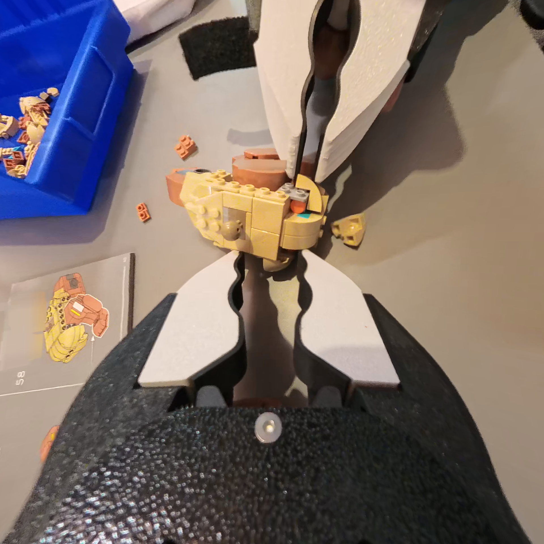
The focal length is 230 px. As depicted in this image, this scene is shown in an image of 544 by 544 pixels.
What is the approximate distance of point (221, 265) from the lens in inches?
4.33

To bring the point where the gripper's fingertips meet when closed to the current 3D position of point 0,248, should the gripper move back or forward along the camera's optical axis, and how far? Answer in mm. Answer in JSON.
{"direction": "forward", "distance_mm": 89}

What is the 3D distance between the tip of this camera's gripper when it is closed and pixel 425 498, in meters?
0.12

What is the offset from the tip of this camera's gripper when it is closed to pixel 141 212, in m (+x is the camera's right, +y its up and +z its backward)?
(-0.109, 0.040, -0.050)

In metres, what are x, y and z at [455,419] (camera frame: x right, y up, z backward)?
(0.044, -0.035, -0.054)

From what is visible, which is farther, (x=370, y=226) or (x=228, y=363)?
(x=370, y=226)

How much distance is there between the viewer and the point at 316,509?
0.04 meters

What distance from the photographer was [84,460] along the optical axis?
0.155 feet

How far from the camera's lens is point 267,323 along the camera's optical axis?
0.15 metres

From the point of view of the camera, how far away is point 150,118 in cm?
23.1

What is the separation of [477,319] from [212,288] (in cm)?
13.9

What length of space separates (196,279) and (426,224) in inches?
5.47

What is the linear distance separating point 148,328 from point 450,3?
311 mm

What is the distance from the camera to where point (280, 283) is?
15.3 cm

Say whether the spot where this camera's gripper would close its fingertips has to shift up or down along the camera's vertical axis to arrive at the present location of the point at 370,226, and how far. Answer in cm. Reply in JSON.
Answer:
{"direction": "up", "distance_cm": 1.9}

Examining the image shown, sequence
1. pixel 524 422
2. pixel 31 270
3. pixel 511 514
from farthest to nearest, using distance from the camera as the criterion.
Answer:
pixel 31 270 → pixel 524 422 → pixel 511 514

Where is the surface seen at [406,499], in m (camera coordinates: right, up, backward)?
(0.024, -0.040, -0.040)

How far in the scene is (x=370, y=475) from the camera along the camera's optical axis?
4.3 cm

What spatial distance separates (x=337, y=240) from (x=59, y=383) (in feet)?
0.74

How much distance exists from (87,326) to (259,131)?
209 millimetres

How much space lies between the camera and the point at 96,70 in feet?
0.66

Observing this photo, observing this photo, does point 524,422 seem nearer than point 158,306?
No

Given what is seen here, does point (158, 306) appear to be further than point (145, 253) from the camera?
No

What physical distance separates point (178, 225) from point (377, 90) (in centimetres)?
15.6

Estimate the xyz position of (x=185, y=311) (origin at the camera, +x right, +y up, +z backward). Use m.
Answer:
(-0.032, -0.014, -0.084)

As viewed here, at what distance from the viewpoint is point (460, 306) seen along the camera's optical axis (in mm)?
125

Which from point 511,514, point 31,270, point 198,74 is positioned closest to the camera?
point 511,514
